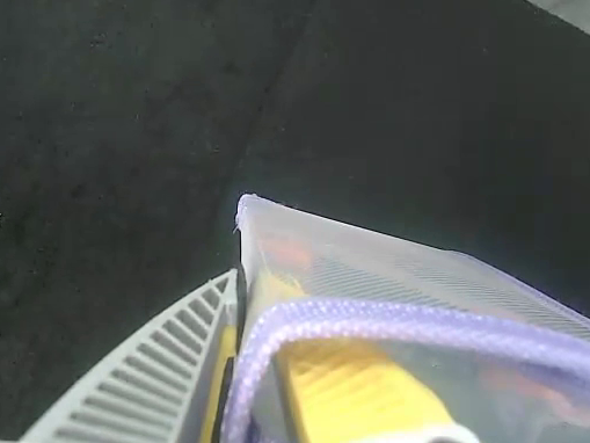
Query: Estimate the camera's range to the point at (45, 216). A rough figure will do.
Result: 0.26 metres.
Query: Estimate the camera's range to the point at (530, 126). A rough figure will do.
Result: 0.31 metres.
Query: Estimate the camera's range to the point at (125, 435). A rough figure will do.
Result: 0.08 metres.
